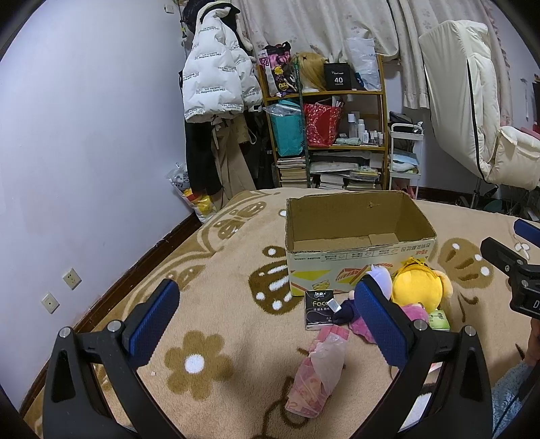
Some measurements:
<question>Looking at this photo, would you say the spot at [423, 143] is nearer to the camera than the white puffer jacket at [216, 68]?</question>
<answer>No</answer>
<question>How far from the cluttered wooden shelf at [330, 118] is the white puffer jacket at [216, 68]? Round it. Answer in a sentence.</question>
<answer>Taking depth into account, the white puffer jacket at [216, 68] and the cluttered wooden shelf at [330, 118] are 0.66 meters apart.</answer>
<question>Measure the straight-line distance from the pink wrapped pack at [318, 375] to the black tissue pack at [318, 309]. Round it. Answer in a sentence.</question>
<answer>Between the pink wrapped pack at [318, 375] and the black tissue pack at [318, 309], the distance is 0.11 meters.</answer>
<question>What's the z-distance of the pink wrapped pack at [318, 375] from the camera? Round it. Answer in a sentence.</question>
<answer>The pink wrapped pack at [318, 375] is at a depth of 0.20 meters.</answer>
